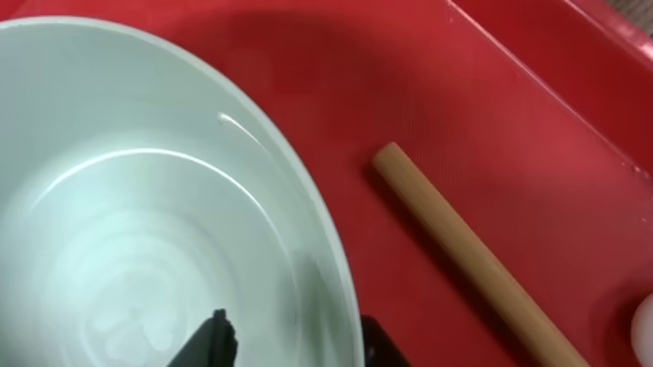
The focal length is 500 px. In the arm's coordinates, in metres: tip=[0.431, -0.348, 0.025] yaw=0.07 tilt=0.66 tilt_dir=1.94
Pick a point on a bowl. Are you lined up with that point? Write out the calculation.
Bowl: pixel (62, 228)
Going straight down, the gripper lands at: (305, 331)
Error right in the picture ≈ -0.066 m
Error up in the picture ≈ 0.024 m
Picture right, in the arm's axes = (cos(yaw), sin(yaw)) = (cos(0.07), sin(0.07)) = (0.998, 0.070)
Picture up, in the arm's axes = (-sin(yaw), cos(yaw)) = (-0.070, 0.998)
Move = error right × picture right + error up × picture up = -0.066 × (0.998, 0.070) + 0.024 × (-0.070, 0.998) = (-0.068, 0.019) m
New position = tip + move = (0.431, -0.348) + (-0.068, 0.019) = (0.363, -0.329) m
Distance to move = √((-0.068)² + 0.019²) = 0.071 m
Lined up (within 0.02 m)? 0.071 ≥ 0.02, so no
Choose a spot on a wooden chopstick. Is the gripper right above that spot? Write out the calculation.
Wooden chopstick: pixel (493, 292)
Going straight down, the gripper lands at: (305, 331)
Error right in the picture ≈ 0.041 m
Error up in the picture ≈ 0.009 m
Picture right, in the arm's axes = (cos(yaw), sin(yaw)) = (cos(0.07), sin(0.07)) = (0.998, 0.070)
Picture up, in the arm's axes = (-sin(yaw), cos(yaw)) = (-0.070, 0.998)
Move = error right × picture right + error up × picture up = 0.041 × (0.998, 0.070) + 0.009 × (-0.070, 0.998) = (0.040, 0.012) m
New position = tip + move = (0.431, -0.348) + (0.040, 0.012) = (0.471, -0.336) m
Distance to move = √(0.040² + 0.012²) = 0.042 m
Lined up (within 0.02 m)? 0.042 ≥ 0.02, so no
